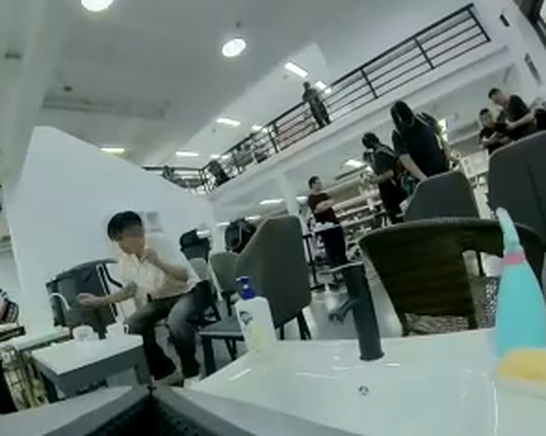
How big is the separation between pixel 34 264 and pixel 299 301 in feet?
9.87

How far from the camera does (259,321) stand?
61.9 cm

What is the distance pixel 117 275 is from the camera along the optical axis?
2.57 metres

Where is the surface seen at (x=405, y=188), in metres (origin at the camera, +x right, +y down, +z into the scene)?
(1.295, -0.295, 2.869)

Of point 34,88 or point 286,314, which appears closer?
point 286,314

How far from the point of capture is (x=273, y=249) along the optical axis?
1.06 metres

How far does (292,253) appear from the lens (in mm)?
1163

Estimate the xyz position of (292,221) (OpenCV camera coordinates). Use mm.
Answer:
(78, 14, 1175)

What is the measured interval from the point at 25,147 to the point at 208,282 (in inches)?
90.42

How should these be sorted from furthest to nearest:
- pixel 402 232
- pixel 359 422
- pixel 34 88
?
pixel 34 88 → pixel 402 232 → pixel 359 422

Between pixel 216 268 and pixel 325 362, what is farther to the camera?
pixel 216 268

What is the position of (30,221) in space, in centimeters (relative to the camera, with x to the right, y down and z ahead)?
(-278.2, -3.2, 245.4)

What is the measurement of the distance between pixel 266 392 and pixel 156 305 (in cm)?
131.7

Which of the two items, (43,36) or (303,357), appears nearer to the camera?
(303,357)

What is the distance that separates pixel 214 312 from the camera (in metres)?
1.72

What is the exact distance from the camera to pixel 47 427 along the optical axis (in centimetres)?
4.5

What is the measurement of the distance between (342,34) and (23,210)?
6.54 meters

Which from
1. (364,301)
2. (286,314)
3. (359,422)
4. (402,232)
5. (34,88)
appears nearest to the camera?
(359,422)

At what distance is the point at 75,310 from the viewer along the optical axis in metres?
1.91

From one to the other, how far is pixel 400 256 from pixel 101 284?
250.7 cm

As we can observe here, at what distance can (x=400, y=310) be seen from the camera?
0.84 metres

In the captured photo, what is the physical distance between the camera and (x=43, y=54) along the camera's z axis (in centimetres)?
130.2

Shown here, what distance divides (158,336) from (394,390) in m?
1.63
